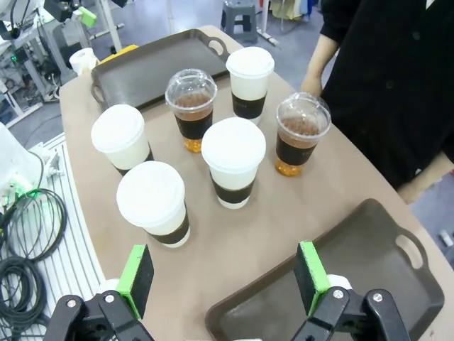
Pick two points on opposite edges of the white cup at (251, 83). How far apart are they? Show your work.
Physical span ≈ 7.4 cm
Edge pixels: (230, 78), (267, 88)
Apparent span = √((267 − 230)² + (88 − 78)²) = 38 px
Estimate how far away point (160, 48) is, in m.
0.759
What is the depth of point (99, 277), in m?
0.537
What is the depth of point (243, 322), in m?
0.367
